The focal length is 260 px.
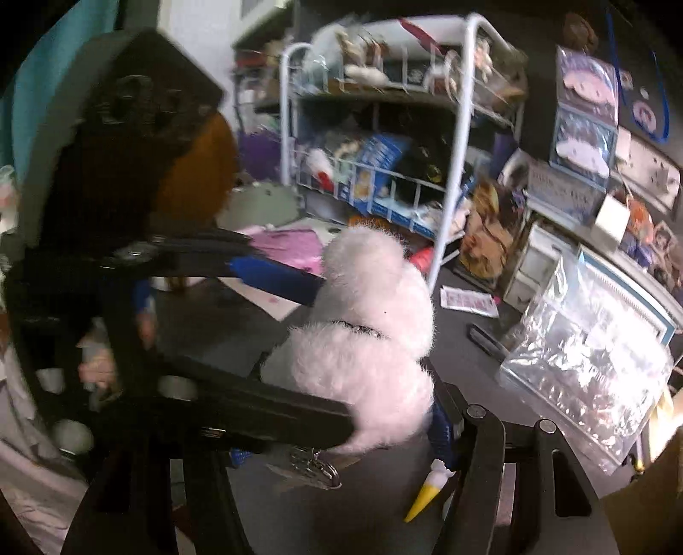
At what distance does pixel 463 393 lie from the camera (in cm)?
22.4

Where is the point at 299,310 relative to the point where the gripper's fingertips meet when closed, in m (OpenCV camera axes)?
(-0.051, -0.014, 0.183)

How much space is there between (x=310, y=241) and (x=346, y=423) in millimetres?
327

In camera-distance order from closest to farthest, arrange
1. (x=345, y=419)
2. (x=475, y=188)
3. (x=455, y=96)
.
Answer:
1. (x=345, y=419)
2. (x=455, y=96)
3. (x=475, y=188)

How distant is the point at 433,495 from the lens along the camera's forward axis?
14.0 centimetres

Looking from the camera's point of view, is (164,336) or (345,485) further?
(164,336)

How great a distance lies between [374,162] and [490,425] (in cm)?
34.7

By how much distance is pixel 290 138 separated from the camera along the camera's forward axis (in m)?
0.45

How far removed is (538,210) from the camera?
9.97 inches

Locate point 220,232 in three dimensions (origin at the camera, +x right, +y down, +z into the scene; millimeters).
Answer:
(-72, -35, 144)

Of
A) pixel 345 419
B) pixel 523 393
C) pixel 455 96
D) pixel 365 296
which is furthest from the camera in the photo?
pixel 523 393

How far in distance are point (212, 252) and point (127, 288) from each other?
60 mm

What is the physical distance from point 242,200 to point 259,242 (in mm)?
120

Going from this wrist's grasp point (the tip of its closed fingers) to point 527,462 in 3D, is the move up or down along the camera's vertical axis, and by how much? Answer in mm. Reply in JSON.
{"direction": "down", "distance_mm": 19}

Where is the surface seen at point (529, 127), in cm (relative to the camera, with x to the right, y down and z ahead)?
(32.3, -28.2, 29.6)

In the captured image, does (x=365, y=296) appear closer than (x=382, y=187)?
Yes

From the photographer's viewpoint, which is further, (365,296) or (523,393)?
(523,393)

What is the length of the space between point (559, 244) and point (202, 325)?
447 millimetres

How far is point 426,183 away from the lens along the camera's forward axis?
27.8cm

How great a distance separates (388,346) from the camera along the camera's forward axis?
83 millimetres

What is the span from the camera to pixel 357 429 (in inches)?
2.66

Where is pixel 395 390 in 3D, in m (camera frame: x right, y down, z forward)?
(0.017, 0.031, 0.076)

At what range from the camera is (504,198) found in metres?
0.28

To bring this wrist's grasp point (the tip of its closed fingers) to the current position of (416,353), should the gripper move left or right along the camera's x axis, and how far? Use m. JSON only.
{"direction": "right", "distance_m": 0.027}

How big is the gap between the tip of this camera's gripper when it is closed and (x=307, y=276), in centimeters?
5.2

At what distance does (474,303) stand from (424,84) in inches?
11.20

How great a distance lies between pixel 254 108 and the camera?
1.785 feet
